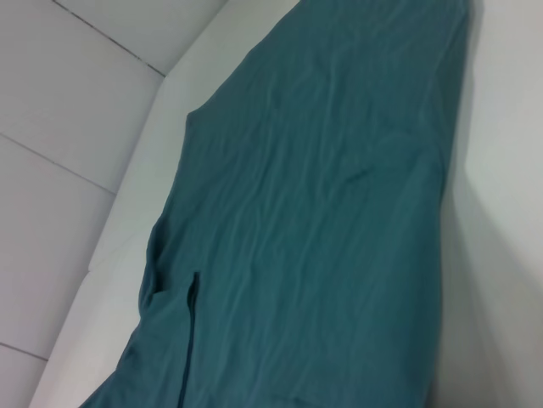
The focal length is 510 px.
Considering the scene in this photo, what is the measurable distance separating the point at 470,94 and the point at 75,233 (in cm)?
94.5

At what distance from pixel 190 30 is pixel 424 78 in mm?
962

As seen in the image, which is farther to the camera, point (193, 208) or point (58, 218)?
point (58, 218)

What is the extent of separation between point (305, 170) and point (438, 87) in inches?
5.85

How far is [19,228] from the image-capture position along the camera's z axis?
1.03m

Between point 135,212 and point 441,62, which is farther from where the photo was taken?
point 135,212

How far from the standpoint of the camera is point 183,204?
72.3cm

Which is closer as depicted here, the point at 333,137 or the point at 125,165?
the point at 333,137

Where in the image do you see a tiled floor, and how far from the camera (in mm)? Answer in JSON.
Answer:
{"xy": [60, 127], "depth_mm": 1159}

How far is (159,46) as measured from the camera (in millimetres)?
1300

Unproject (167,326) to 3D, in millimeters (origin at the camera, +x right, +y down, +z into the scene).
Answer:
(-116, 129, 553)

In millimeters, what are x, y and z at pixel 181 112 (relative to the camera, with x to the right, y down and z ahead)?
(-187, -186, 1024)

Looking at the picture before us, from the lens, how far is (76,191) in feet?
3.72

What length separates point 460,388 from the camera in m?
0.25

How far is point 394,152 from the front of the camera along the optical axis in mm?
381

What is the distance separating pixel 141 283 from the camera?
2.368 feet

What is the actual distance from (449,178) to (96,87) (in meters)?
1.11

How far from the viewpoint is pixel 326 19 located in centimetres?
62.6
